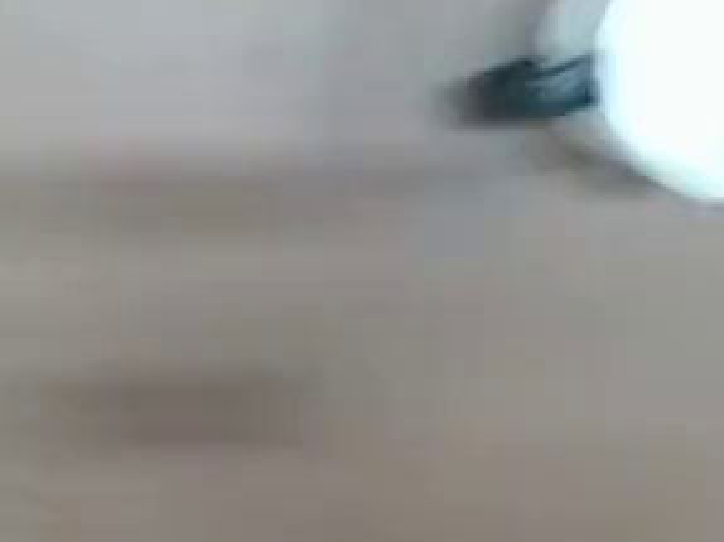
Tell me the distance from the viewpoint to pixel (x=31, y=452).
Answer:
About 0.40 m
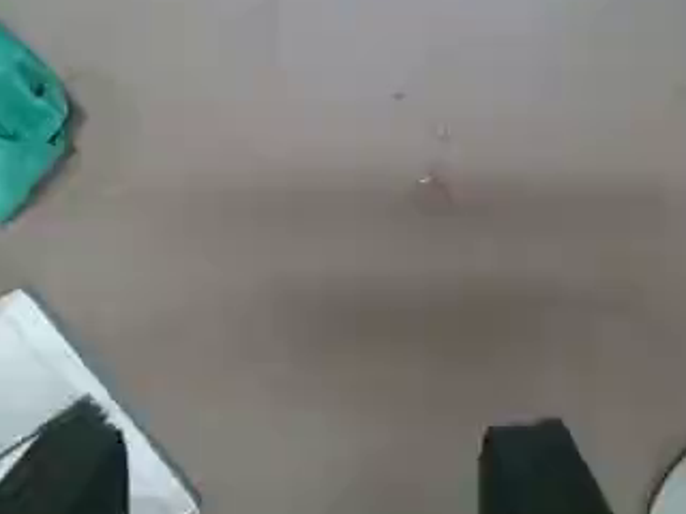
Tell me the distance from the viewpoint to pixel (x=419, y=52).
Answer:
About 0.56 m
